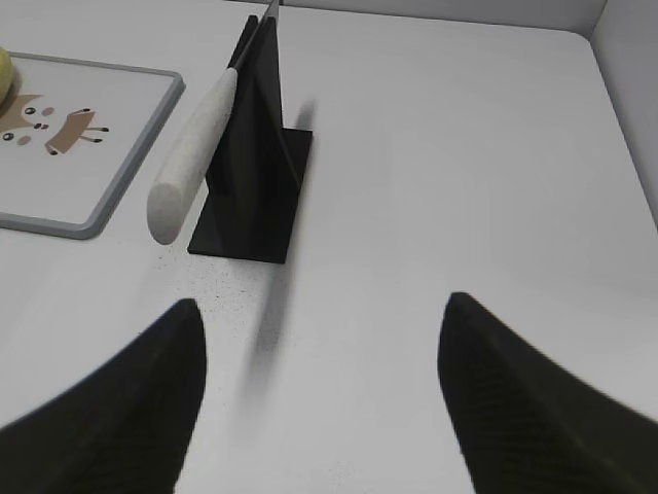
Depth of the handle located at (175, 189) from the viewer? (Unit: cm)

about 24.7 cm

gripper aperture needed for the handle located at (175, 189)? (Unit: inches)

about 0.8 in

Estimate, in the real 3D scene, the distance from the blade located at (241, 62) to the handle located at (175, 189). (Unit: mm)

about 148 mm

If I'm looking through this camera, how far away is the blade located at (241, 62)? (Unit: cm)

about 35.7 cm

